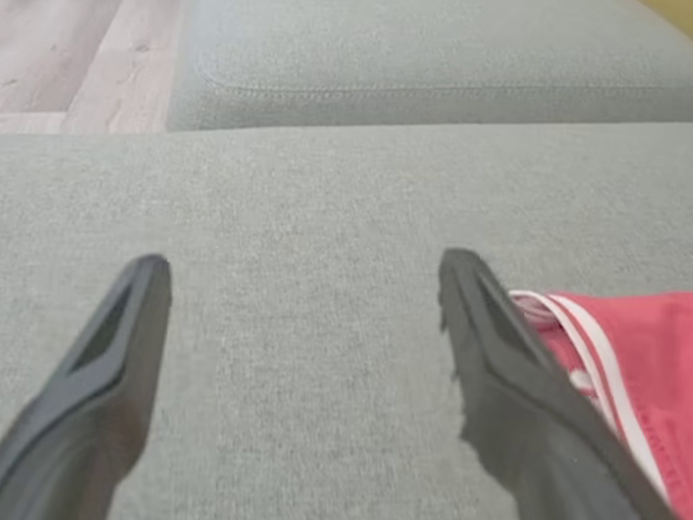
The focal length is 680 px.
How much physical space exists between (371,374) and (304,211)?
0.394 feet

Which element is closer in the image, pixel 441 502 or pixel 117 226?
pixel 441 502

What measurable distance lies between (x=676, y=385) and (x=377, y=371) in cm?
10.7

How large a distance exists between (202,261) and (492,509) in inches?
6.68

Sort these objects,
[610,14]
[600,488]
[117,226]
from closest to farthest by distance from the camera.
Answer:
[600,488] < [117,226] < [610,14]

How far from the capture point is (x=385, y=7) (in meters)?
0.694

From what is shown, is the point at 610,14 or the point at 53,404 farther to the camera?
the point at 610,14

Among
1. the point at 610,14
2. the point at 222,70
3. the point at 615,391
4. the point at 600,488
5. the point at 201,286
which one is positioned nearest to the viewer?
the point at 600,488

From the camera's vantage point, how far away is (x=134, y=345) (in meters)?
0.084

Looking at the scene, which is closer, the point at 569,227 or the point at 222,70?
the point at 569,227

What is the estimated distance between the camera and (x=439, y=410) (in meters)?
0.263

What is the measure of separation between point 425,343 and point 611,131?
27.1cm

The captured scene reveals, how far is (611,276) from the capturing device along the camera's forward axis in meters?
0.328

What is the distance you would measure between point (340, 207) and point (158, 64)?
123.7cm

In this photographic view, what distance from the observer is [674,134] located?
0.473 m

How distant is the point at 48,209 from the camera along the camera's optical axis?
14.24 inches

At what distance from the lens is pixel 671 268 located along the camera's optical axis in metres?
0.335

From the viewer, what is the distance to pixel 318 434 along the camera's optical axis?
252mm

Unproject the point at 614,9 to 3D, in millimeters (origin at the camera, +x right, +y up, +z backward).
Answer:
(295, 278, -750)

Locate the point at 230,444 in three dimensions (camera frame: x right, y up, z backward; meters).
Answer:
(-0.042, -0.066, -0.247)

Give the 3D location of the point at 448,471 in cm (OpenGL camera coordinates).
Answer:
(3.5, -7.3, -24.4)

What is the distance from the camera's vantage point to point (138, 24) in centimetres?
165.3
